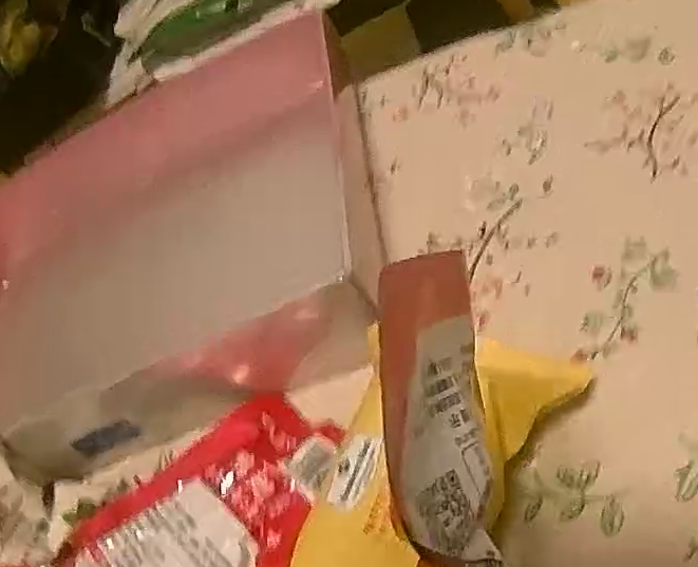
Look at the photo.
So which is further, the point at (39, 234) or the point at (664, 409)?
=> the point at (39, 234)
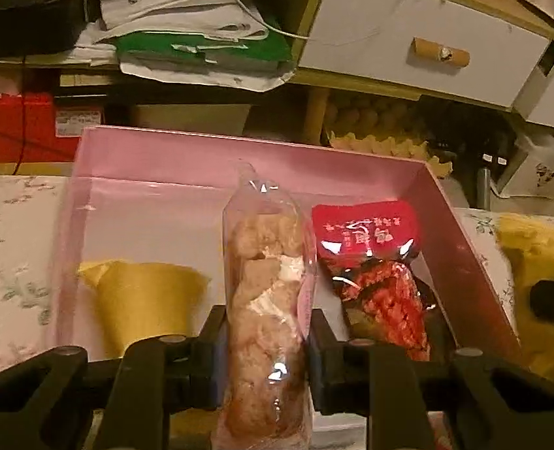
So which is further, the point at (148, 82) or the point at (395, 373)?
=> the point at (148, 82)
